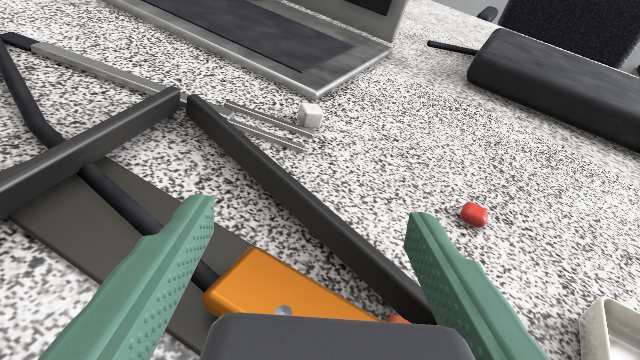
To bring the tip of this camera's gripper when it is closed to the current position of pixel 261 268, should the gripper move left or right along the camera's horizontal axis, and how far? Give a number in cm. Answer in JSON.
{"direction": "left", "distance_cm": 3.0}

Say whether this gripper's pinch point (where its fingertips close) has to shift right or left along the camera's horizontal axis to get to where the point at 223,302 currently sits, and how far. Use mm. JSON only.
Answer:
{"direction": "left", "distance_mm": 46}

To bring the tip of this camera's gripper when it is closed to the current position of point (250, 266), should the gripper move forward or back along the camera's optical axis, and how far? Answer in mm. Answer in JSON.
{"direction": "forward", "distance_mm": 61}

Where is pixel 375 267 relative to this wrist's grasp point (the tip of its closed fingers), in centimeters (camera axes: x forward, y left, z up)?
(9.0, -3.9, -3.9)

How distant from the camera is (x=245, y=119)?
0.410 meters

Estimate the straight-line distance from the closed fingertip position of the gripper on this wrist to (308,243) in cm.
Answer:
12.8

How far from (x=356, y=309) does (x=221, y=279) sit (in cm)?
7.7

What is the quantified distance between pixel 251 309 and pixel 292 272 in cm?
3.5

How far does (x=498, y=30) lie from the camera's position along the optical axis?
2.744 feet

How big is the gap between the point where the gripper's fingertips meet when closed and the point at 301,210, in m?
0.129

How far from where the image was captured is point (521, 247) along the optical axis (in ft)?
1.161

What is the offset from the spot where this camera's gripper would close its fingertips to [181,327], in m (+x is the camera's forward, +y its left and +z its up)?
(0.045, 0.070, -0.061)

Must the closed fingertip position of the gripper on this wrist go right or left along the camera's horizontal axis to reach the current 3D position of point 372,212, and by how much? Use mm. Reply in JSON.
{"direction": "right", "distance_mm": 48}

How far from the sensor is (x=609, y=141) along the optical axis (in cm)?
63.6

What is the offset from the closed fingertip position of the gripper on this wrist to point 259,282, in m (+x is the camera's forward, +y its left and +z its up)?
(0.054, 0.030, -0.039)

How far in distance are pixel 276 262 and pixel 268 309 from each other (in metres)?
0.033

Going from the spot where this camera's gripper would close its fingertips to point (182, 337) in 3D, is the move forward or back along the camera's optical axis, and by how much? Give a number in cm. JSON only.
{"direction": "forward", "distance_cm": 4.2}

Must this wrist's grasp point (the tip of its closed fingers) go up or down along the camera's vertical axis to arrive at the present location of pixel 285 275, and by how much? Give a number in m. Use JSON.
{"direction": "down", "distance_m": 0.038}

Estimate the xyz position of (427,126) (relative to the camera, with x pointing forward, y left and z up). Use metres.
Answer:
(0.508, -0.137, 0.068)

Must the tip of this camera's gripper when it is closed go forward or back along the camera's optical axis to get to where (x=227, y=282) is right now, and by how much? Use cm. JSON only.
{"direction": "forward", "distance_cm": 4.9}
